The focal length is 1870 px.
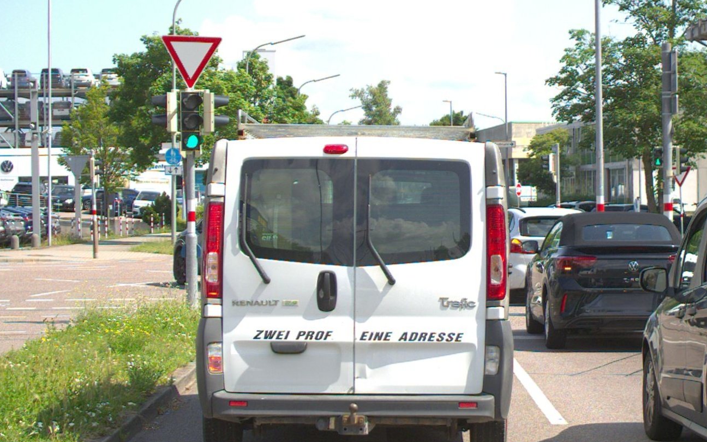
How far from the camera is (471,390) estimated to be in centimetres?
1052

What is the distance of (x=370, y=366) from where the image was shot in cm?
1055

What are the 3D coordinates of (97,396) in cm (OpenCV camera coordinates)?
(-172, 118, 1263)

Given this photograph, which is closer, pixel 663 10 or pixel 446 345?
pixel 446 345

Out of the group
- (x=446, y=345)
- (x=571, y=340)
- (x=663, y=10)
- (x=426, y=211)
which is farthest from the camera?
(x=663, y=10)

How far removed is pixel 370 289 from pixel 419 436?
127cm

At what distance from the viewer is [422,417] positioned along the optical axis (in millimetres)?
10384

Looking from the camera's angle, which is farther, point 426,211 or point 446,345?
point 426,211

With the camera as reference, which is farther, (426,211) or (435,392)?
(426,211)

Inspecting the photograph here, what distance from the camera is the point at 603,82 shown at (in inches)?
2741

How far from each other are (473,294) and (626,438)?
289cm

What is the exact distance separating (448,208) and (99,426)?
285 cm

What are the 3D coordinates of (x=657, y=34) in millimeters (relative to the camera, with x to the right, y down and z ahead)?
(11336, -6908, 69406)

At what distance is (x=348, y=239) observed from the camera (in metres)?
12.7

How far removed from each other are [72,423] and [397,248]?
2521 millimetres

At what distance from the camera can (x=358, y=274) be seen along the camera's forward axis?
10.6 meters

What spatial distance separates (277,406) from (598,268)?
387 inches

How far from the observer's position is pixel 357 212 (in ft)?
34.6

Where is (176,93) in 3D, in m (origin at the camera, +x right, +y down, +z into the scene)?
(-6.31, -4.51, 67.01)

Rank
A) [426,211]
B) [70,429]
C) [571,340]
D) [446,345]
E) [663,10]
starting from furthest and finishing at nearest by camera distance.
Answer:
1. [663,10]
2. [571,340]
3. [426,211]
4. [70,429]
5. [446,345]

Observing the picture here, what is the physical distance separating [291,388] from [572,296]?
9.72 m

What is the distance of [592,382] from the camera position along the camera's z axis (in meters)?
16.9

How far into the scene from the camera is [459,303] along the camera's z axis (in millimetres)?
10550
